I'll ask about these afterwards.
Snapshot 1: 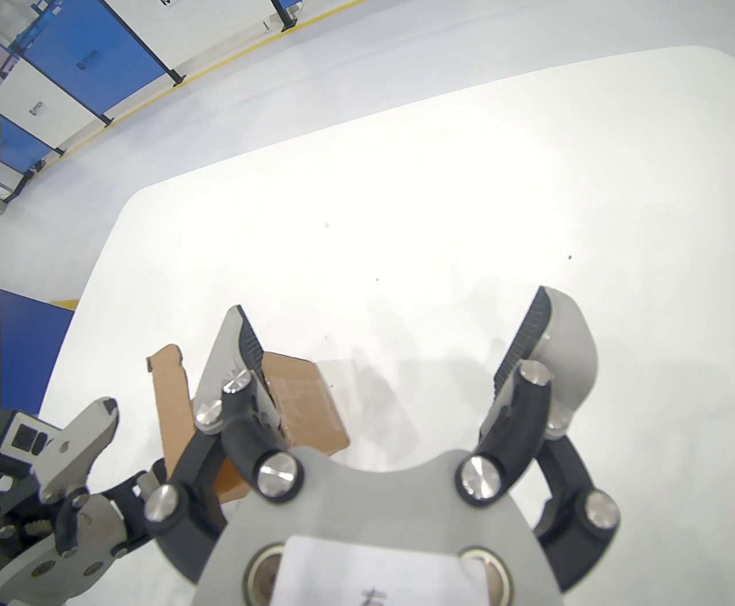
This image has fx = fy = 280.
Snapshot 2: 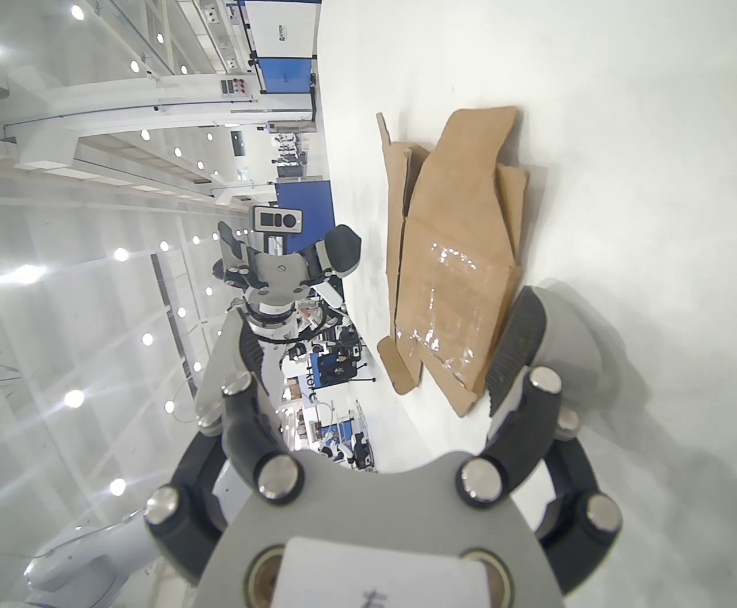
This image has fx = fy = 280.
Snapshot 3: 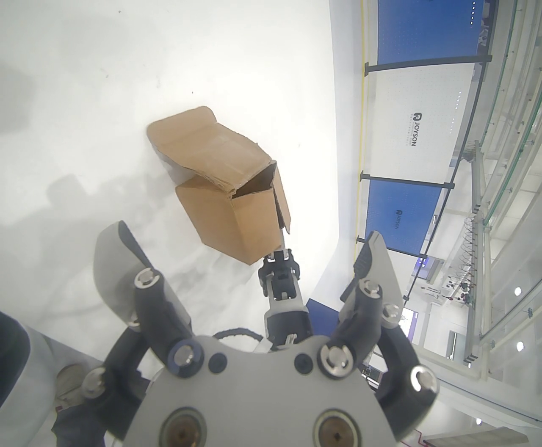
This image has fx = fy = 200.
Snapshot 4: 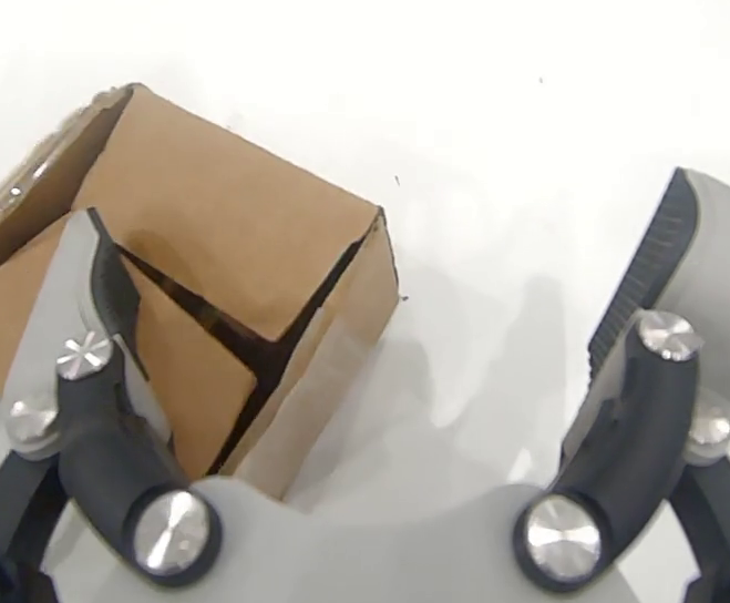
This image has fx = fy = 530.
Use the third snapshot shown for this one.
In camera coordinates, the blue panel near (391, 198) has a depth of 3.07 m.
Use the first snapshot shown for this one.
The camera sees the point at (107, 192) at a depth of 2.44 m.
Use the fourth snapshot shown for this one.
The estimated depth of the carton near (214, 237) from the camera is 0.12 m.
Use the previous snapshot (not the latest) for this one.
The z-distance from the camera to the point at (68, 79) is 0.13 m.
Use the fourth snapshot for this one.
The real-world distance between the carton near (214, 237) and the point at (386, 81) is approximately 0.13 m.
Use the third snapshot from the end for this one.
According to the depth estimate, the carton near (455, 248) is 0.15 m from the camera.
